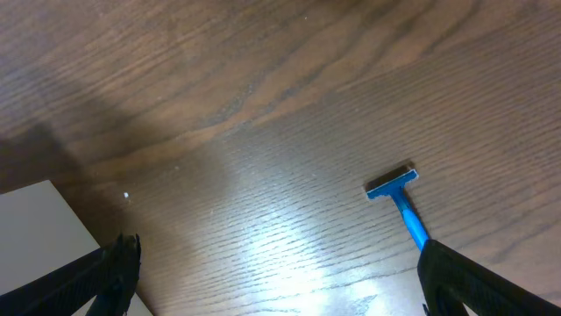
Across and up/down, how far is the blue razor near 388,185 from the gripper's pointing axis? Go 8.8 cm right and 4.4 cm down.
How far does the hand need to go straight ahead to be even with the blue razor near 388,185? 12.6 cm from the fingertips.
